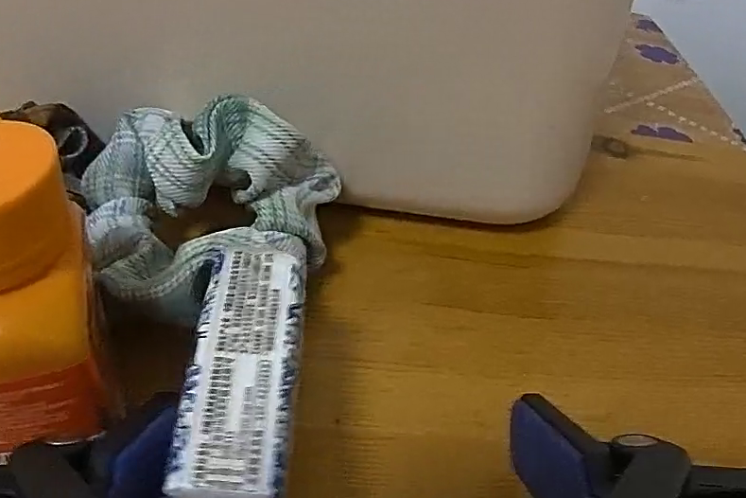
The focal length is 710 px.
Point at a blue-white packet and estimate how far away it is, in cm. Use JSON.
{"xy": [243, 385], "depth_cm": 12.8}
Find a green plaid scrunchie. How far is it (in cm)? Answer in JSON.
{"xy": [215, 168], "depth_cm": 18.9}
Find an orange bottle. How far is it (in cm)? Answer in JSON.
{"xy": [7, 300], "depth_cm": 12.0}
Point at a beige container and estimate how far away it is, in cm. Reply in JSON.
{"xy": [271, 35], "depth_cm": 19.8}
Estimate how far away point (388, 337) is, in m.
0.203
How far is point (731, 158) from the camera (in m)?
0.306
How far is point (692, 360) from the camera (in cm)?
20.0
